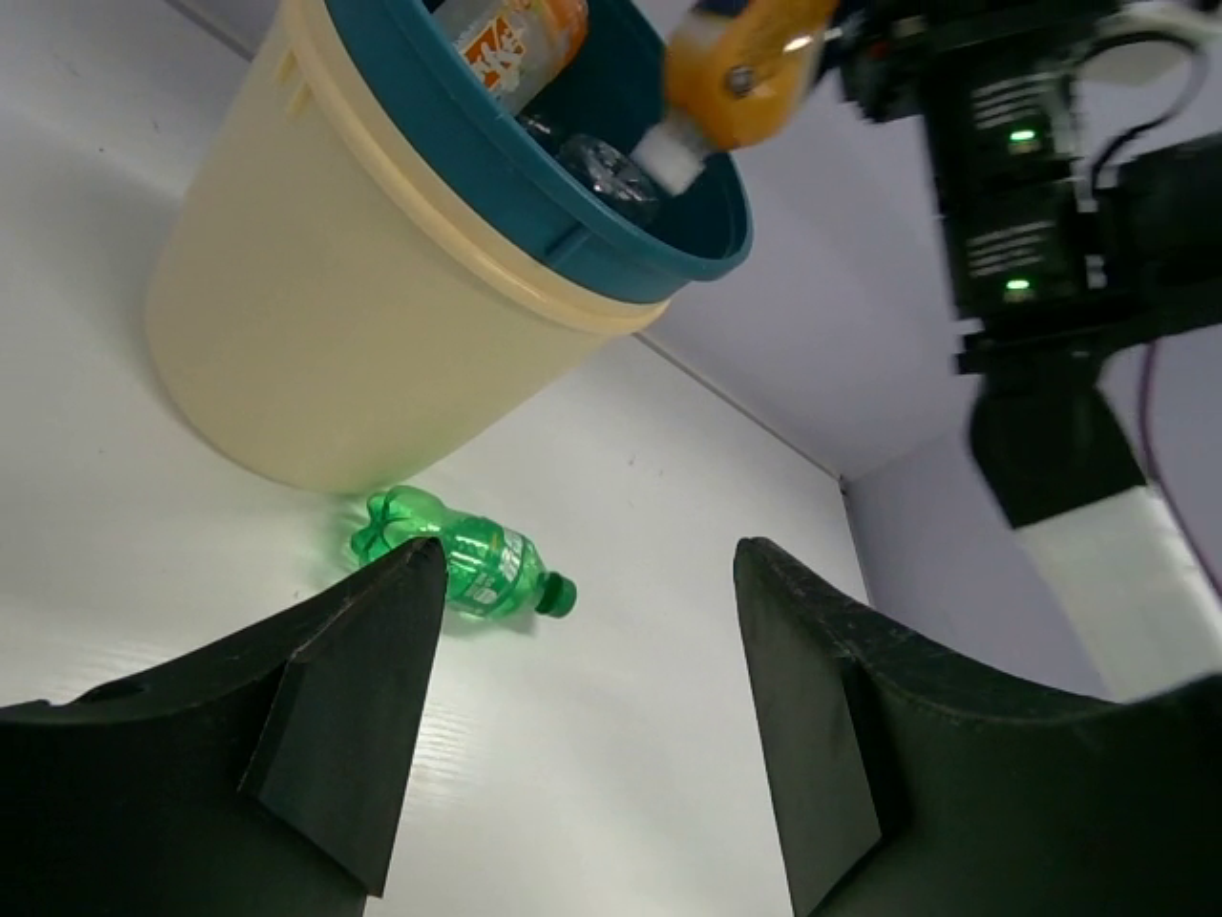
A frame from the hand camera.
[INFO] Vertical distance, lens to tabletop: 0.396 metres
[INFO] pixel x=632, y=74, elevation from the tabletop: 0.261 metres
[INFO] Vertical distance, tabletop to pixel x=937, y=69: 0.392 metres
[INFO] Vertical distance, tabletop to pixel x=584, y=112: 0.227 metres
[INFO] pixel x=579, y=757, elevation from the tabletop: 0.000 metres
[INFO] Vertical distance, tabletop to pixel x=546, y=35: 0.260 metres
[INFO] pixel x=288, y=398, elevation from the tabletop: 0.088 metres
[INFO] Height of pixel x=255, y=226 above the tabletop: 0.154 metres
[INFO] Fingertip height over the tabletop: 0.301 metres
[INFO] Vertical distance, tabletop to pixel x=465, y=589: 0.042 metres
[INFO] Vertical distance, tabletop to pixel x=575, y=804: 0.000 metres
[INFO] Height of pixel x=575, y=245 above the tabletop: 0.261 metres
